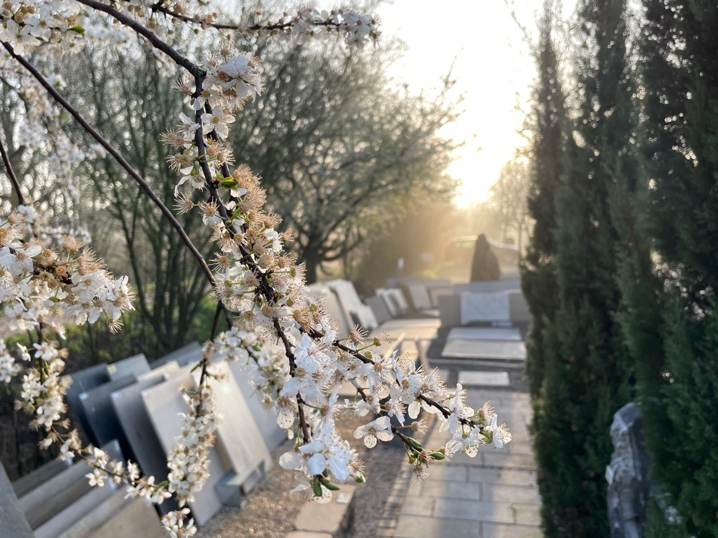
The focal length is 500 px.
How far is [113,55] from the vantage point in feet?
16.5

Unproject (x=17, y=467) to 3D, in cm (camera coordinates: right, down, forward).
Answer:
(-261, 152, 377)

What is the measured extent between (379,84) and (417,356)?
4702 mm

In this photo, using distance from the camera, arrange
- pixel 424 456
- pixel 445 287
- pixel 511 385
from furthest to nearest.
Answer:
pixel 445 287
pixel 511 385
pixel 424 456

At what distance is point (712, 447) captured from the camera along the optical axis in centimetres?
184

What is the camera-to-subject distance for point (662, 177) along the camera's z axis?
2.07 m

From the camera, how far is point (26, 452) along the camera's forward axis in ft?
13.6

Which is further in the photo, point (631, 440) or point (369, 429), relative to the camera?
point (631, 440)

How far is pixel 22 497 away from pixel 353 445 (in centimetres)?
263

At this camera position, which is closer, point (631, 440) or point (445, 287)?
point (631, 440)

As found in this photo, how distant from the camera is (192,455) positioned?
1.96 meters

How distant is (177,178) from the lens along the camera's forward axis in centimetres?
556

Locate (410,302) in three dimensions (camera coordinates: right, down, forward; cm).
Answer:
(127, 83, 1226)

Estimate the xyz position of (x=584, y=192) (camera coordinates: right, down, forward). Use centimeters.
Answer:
(140, -48, 312)

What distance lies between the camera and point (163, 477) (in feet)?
10.8

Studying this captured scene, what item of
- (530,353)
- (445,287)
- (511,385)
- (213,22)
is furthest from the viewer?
(445,287)

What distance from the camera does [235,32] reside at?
2.24 m

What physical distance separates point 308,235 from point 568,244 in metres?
6.18

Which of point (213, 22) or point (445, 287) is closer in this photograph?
point (213, 22)

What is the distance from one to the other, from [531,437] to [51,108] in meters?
4.38

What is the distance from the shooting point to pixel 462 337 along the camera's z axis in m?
8.24

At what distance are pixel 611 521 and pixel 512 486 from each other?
1391mm

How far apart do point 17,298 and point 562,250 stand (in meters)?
2.85
